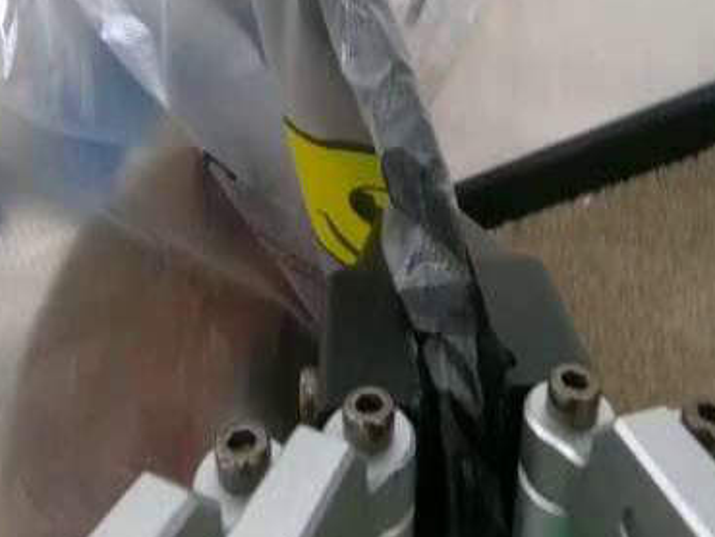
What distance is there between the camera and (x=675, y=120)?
0.49 metres

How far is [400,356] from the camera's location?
97 mm

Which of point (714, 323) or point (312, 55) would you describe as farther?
point (714, 323)

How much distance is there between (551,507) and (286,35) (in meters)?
0.08

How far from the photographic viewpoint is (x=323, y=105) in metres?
0.12

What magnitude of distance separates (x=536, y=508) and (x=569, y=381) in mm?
14

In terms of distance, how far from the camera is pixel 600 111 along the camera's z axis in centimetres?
49.0

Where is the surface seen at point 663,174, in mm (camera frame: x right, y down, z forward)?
(252, -58, 513)

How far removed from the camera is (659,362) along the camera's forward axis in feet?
1.49

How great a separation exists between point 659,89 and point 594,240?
10.2 cm

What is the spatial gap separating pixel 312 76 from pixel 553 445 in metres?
0.07

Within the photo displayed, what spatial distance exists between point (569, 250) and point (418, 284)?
453 millimetres

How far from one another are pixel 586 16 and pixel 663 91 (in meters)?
0.09

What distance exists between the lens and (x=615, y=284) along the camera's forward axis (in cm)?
49.3

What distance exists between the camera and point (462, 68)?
1.546ft

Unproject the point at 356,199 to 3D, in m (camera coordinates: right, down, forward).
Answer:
(0.000, -0.011, 0.131)

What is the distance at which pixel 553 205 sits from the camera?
54.7 centimetres

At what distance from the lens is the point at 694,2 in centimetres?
42.9

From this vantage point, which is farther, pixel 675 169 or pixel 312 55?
pixel 675 169

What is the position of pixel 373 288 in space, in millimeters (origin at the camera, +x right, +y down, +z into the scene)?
(3, 3, 107)
